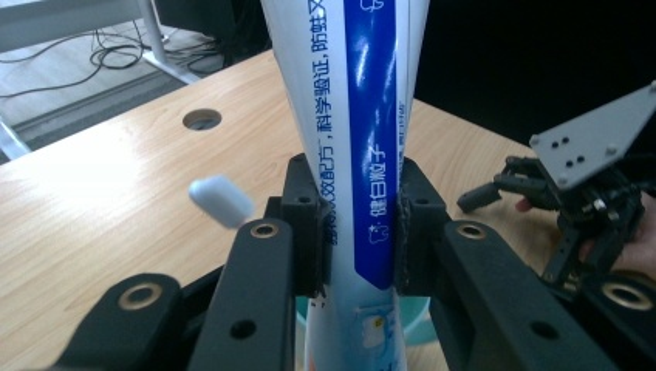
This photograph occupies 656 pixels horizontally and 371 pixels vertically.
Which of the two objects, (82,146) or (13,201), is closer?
(13,201)

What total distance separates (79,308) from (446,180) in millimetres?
372

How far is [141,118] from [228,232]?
8.77 inches

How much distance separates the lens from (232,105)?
0.46 meters

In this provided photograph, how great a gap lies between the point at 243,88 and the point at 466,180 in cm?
33.4

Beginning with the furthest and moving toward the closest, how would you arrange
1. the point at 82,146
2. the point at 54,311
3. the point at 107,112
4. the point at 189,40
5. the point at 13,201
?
the point at 189,40, the point at 107,112, the point at 82,146, the point at 13,201, the point at 54,311

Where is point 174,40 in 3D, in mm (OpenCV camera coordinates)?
(-855, -805, 1852)

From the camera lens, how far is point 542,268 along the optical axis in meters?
0.32

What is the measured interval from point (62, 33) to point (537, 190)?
167.9 centimetres

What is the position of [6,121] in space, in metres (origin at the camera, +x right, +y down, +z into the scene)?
(-1.233, -0.248, 1.282)

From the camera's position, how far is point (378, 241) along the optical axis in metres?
0.09

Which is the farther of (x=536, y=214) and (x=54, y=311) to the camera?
(x=536, y=214)

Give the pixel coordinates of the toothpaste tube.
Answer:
(351, 116)

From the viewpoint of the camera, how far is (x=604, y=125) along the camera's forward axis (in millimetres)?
230

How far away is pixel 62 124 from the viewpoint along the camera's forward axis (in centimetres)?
130.2

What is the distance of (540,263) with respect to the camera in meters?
0.32

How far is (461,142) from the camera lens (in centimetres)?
45.0

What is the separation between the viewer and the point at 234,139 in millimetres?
414
